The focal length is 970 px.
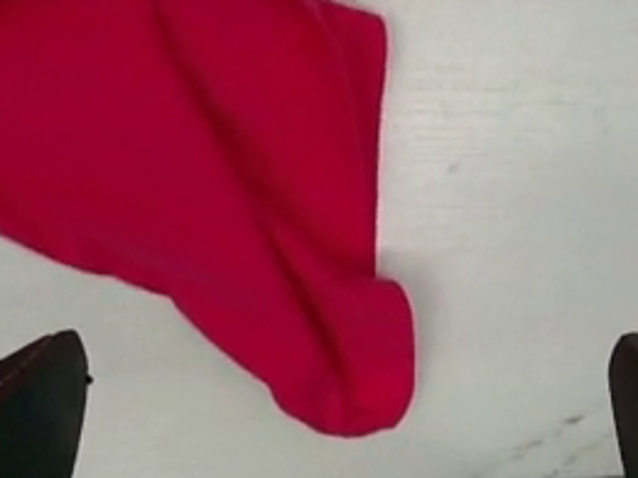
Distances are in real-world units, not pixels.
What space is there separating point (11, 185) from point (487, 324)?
0.644 ft

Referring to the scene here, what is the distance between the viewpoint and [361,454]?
16.41 inches

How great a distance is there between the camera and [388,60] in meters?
0.36

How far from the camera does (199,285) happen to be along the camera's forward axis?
1.235ft

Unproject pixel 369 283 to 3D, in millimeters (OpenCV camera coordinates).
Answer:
(20, 17, 376)

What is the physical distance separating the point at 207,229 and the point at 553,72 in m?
0.15

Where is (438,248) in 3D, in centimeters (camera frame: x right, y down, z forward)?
(4.8, 0.4, 38.8)

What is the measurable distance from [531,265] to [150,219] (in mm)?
154

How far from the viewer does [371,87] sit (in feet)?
1.17

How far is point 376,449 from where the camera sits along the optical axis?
417mm

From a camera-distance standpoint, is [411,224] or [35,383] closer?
[35,383]

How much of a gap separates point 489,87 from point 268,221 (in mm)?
99

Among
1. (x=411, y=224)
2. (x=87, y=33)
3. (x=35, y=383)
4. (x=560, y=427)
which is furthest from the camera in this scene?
(x=560, y=427)

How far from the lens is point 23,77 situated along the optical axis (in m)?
0.34

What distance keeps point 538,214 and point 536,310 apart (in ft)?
0.14

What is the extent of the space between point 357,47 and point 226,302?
110 millimetres

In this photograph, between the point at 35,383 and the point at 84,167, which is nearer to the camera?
the point at 35,383

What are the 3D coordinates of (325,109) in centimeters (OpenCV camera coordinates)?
(0.3, -4.8, 35.8)

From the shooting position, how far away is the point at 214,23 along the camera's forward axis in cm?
34.5

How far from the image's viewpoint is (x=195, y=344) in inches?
15.33

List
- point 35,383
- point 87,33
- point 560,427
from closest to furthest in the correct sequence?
1. point 35,383
2. point 87,33
3. point 560,427

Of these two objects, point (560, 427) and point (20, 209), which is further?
point (560, 427)

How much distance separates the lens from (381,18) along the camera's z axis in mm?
350
